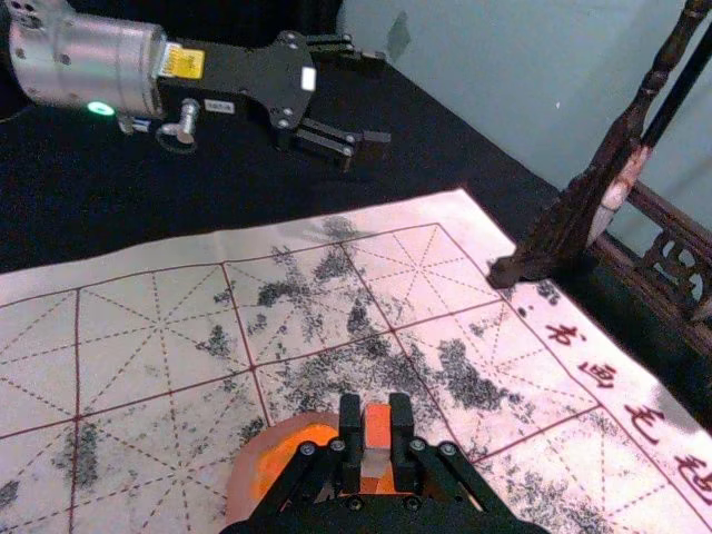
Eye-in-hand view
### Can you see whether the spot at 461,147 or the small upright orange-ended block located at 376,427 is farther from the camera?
spot at 461,147

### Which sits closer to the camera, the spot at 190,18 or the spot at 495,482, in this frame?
spot at 495,482

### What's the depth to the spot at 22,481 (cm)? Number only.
21.7

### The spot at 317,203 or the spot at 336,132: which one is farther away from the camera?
spot at 317,203

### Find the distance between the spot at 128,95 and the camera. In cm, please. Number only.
26.4

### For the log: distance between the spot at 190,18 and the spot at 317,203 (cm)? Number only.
56.1

